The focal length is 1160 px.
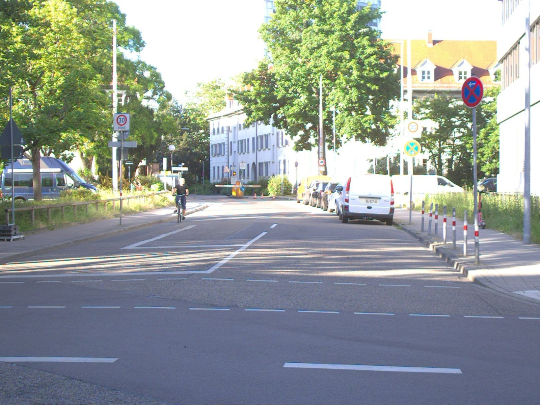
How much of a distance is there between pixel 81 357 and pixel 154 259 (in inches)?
521

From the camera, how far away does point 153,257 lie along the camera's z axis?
2452 centimetres

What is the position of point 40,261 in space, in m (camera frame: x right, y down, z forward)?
(-4.78, 1.23, 24.06)

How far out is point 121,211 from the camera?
46115 millimetres

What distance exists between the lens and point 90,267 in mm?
21996

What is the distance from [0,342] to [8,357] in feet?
3.79

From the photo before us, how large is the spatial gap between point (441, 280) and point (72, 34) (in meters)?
25.7

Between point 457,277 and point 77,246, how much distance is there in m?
12.4

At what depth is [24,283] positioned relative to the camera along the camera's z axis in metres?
18.5

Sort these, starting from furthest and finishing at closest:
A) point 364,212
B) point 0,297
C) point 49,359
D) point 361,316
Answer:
point 364,212
point 0,297
point 361,316
point 49,359

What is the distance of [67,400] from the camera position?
825 centimetres

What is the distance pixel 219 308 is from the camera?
564 inches

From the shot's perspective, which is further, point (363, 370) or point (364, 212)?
point (364, 212)

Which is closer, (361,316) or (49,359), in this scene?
(49,359)

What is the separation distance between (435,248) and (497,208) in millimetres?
10343

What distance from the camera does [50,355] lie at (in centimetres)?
1036

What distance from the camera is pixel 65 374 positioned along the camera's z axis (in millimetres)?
9317

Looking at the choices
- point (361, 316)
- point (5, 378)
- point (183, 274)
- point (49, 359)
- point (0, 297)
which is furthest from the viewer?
point (183, 274)

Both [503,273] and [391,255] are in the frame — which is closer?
[503,273]

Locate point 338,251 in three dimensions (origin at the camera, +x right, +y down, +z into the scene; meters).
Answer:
(1.55, 1.09, 26.01)

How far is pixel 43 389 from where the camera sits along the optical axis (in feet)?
28.6

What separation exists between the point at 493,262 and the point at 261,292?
7.12 m

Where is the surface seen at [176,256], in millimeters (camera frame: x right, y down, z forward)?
(-1980, 1130, 24455)
